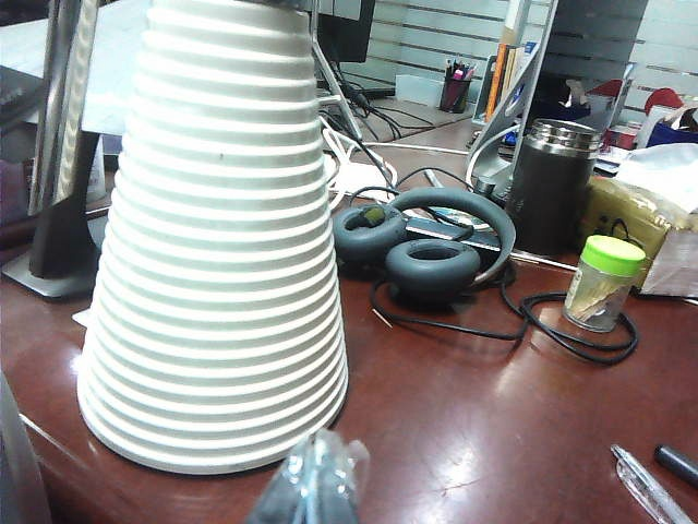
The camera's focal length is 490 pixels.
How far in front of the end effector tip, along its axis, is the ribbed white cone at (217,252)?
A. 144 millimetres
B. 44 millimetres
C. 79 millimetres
A
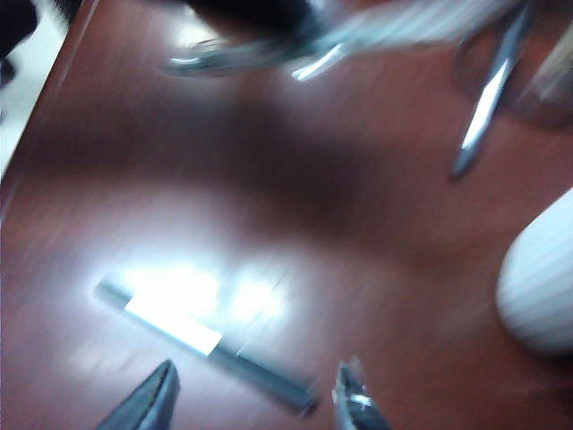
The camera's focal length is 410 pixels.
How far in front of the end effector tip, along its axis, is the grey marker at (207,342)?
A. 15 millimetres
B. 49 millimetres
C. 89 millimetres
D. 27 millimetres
C
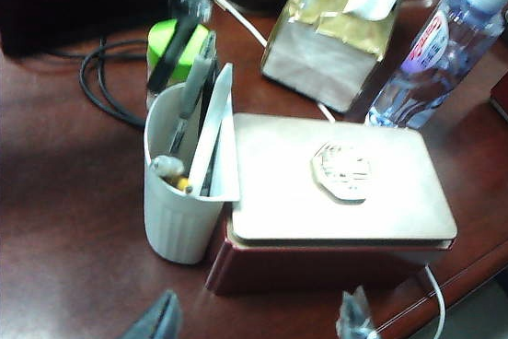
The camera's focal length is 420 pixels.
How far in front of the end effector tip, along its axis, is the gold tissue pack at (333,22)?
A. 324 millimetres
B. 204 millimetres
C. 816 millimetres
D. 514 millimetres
A
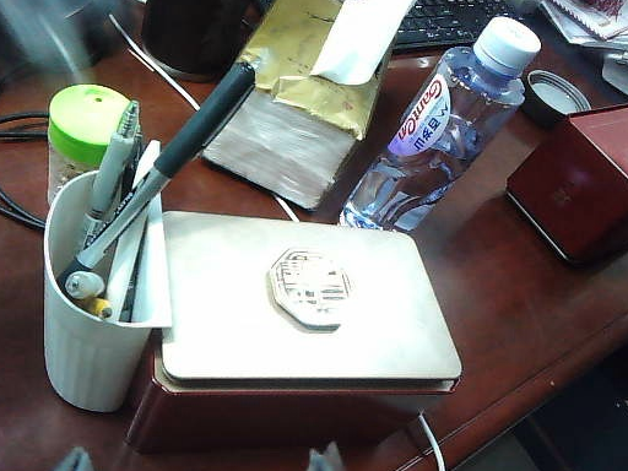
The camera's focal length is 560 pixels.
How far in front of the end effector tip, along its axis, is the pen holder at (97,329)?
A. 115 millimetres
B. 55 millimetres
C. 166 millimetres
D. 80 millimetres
A
